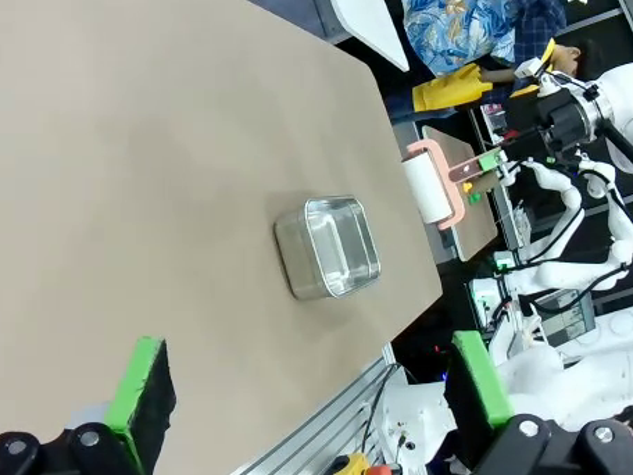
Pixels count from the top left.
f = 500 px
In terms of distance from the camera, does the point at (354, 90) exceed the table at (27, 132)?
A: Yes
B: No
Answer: A
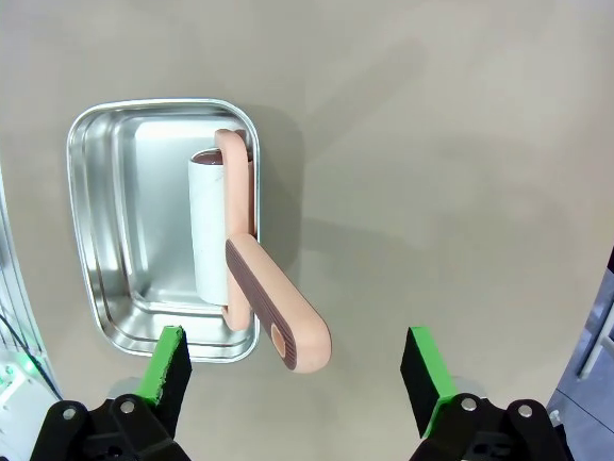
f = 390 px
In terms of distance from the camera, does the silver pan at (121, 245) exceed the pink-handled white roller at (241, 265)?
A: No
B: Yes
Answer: B
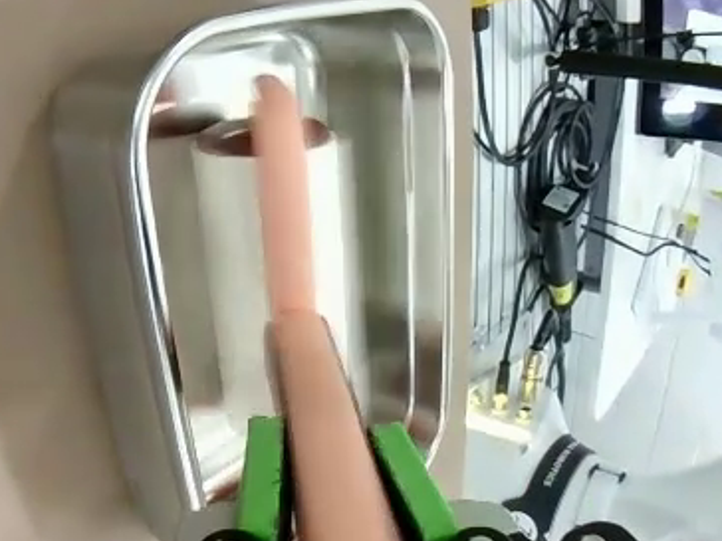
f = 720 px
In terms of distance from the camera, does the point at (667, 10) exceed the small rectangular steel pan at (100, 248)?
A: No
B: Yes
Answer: B
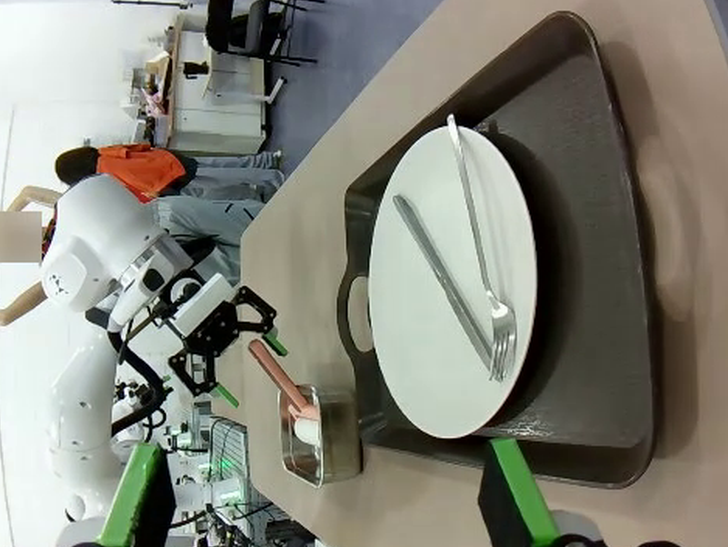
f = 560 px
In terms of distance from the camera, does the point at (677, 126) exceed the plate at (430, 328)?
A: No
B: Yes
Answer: A
